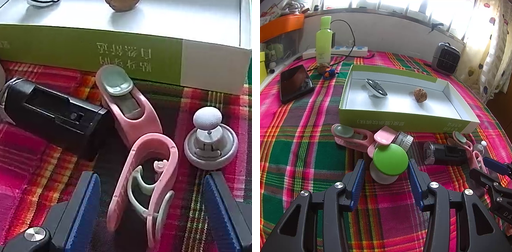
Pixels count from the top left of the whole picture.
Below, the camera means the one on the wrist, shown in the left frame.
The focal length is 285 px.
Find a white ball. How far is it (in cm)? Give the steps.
Pixel: (207, 119)
Edges: (193, 118), (221, 118)
Size in pixels = 221 - 193 = 28 px
Physical size ≈ 1.2 cm
Distance from the camera = focal length * physical size / size in pixels = 285 * 1.2 / 28 = 12.2 cm
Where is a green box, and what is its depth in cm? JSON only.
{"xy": [78, 44], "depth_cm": 16.6}
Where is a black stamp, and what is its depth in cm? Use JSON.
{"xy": [54, 115], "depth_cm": 13.8}
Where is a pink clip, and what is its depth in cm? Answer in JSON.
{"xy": [147, 186], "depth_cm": 11.9}
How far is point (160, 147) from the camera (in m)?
0.13
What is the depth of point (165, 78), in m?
0.17
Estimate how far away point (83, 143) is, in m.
0.13
